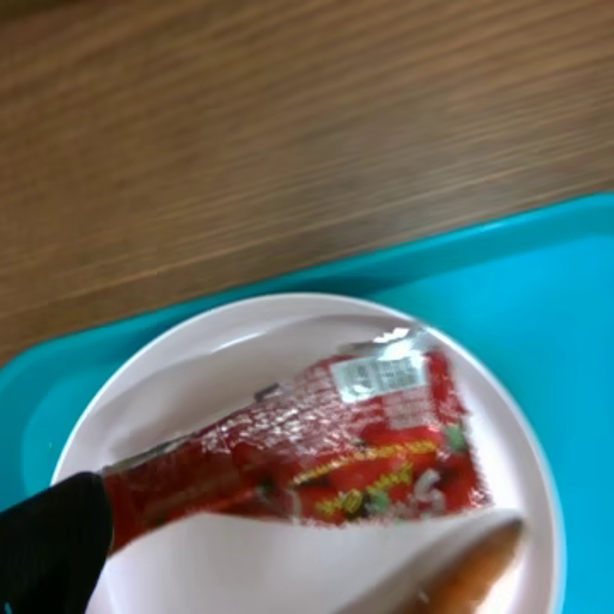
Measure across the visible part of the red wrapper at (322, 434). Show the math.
Real span ≈ 11.5 cm
Opposite edges: (133, 457), (465, 417)
Span in pixels = √((465 - 133)² + (457 - 417)²) = 334 px
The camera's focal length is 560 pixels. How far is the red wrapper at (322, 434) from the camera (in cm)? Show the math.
Depth = focal length · real span / span in pixels = 560 · 11.5 / 334 = 19.3 cm
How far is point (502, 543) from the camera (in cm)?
21.0
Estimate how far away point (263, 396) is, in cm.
20.5
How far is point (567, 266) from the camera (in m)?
0.23
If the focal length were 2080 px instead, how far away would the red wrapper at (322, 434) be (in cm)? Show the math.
Depth = focal length · real span / span in pixels = 2080 · 11.5 / 334 = 71.6 cm
